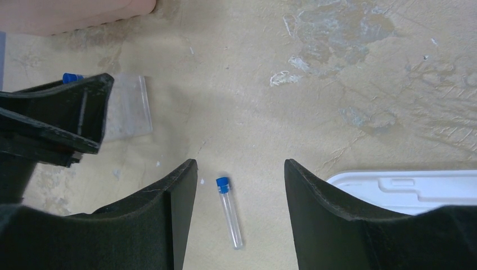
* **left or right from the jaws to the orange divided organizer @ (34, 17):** Left.
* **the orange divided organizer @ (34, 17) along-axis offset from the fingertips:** 22 centimeters.
